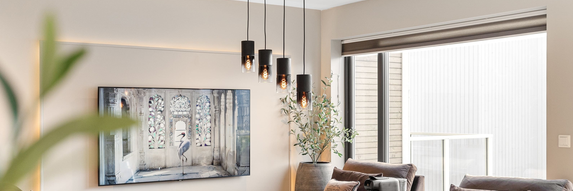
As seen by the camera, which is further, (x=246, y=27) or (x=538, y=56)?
(x=246, y=27)

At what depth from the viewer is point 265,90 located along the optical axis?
5268 mm

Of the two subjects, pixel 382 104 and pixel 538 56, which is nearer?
pixel 538 56

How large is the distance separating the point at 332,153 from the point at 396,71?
3.83ft

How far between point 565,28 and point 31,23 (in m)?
4.34

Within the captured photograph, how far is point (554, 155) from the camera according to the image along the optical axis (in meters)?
3.64

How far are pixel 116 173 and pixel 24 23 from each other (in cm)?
154

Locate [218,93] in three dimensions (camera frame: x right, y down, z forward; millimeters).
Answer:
(-694, -23, 4946)

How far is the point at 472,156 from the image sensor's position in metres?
4.60

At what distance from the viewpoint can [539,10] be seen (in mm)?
3814

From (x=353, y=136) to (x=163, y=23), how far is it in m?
2.33

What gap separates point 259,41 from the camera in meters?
5.25

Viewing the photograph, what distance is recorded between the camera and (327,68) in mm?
5573

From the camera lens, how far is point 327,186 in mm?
4270

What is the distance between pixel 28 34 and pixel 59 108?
69 centimetres

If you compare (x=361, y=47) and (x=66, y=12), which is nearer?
(x=66, y=12)

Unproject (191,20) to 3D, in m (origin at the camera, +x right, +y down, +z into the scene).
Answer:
(-0.96, -0.76, 4.90)

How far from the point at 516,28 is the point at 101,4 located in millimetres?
3661

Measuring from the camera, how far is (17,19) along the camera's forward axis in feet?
13.7

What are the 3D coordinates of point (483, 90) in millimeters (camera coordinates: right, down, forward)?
(1840, -46, 4540)

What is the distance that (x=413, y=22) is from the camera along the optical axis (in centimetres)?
465
